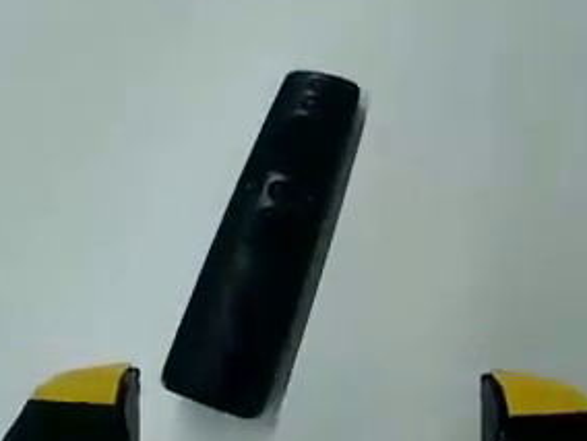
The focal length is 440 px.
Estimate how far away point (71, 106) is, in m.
0.219
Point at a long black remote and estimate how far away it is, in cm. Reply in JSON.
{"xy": [230, 346], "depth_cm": 13.7}
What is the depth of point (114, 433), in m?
0.070
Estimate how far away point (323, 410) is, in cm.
13.9
